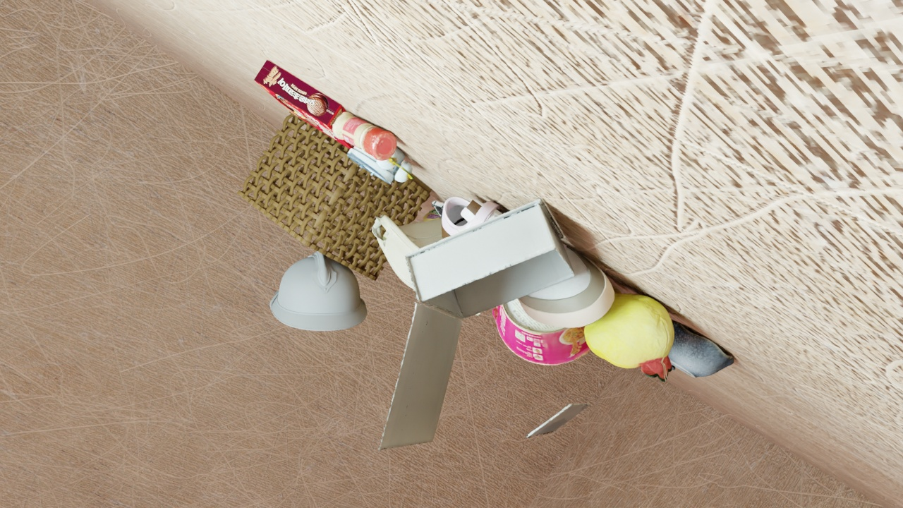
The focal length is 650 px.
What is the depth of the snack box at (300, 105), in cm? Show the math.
Opposite edges: (258, 72), (335, 120)
Real span ≈ 14.2 cm
Apparent span = √((335 − 258)² + (120 − 72)²) = 91 px
Distance from the camera = focal length × real span ÷ apparent span = 650 × 14.2 ÷ 91 = 101.4 cm
